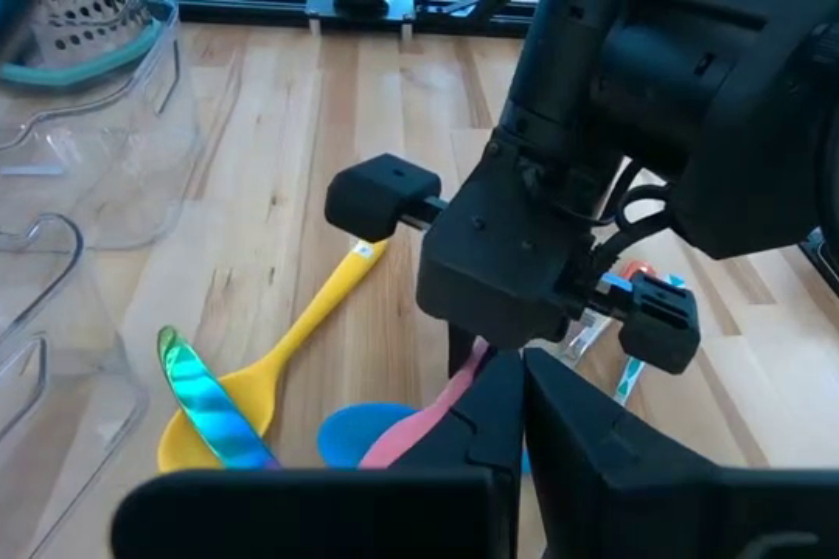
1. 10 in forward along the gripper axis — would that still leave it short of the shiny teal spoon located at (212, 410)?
No
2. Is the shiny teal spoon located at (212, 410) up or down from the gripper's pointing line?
It's down in the gripper's frame.
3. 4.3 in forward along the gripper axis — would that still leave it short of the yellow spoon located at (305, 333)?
Yes
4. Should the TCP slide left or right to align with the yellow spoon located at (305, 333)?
The yellow spoon located at (305, 333)? left.
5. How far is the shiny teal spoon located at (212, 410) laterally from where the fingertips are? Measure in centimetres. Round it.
Around 14 cm to the left.
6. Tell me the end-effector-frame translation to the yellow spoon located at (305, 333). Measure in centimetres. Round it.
It's 11 cm to the left, 7 cm down and 17 cm forward in the gripper's frame.
